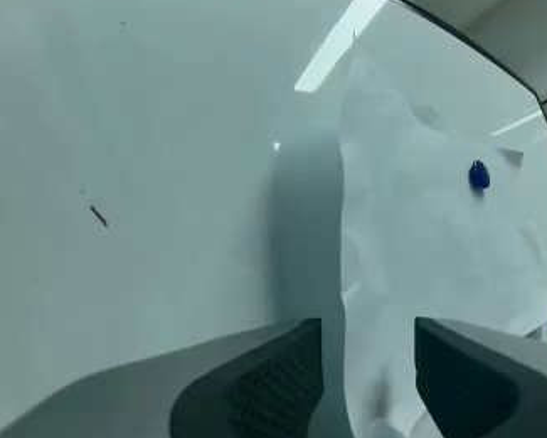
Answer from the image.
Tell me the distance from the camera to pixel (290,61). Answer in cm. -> 15.3cm
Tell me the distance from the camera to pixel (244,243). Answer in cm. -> 12.4cm
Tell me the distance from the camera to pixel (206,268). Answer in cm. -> 11.8cm
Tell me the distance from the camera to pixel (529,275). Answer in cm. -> 18.1cm
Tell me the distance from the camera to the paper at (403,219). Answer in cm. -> 15.1cm
